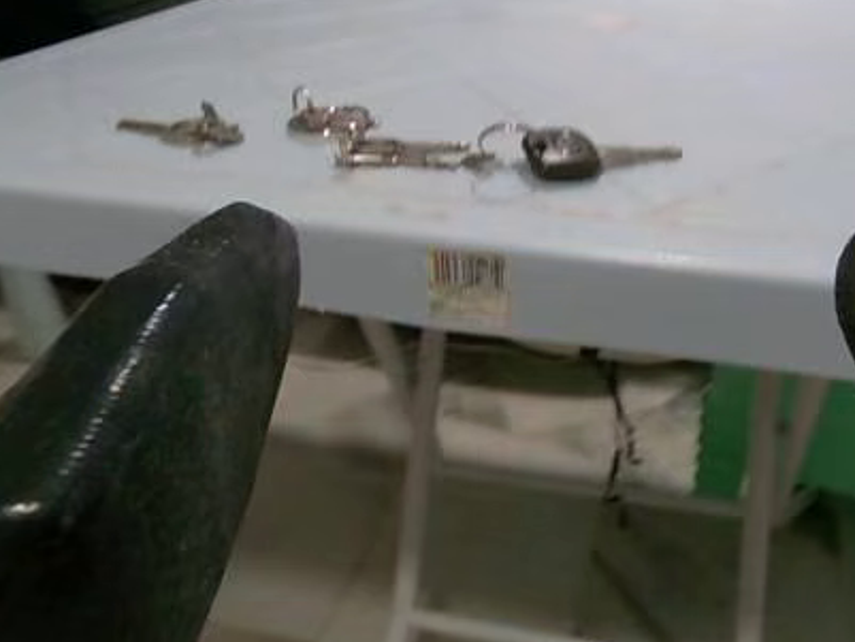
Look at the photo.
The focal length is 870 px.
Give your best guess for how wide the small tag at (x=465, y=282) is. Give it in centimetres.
approx. 3.2cm
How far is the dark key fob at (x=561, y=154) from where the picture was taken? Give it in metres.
approx. 0.401m
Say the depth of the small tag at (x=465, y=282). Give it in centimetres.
approx. 34.9cm
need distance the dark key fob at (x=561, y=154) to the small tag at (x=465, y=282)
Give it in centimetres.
approx. 8.5cm
